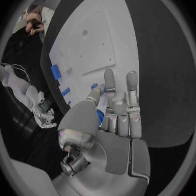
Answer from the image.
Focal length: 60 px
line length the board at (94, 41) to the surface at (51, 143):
1.287 m
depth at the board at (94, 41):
0.108 m
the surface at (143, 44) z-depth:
0.073 m
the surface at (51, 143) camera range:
0.732 m
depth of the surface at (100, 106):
0.208 m
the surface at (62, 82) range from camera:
0.275 m
